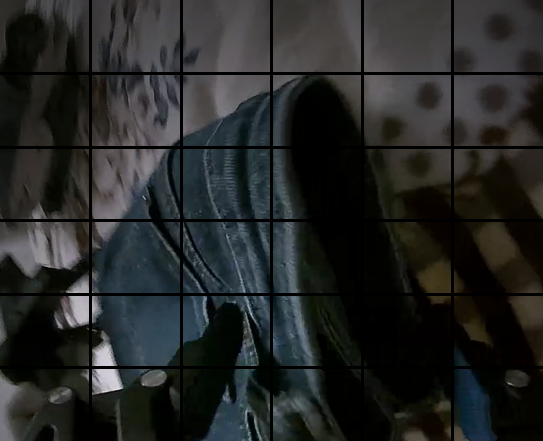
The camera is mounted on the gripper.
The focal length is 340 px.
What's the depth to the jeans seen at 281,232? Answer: 9.6 centimetres
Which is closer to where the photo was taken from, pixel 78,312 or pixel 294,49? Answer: pixel 294,49
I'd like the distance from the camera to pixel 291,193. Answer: 9.3 centimetres
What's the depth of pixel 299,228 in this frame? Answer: 9.3 centimetres
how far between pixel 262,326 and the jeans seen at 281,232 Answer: 3.4 centimetres
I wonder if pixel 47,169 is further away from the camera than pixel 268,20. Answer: yes
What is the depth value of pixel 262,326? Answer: 10.8 centimetres
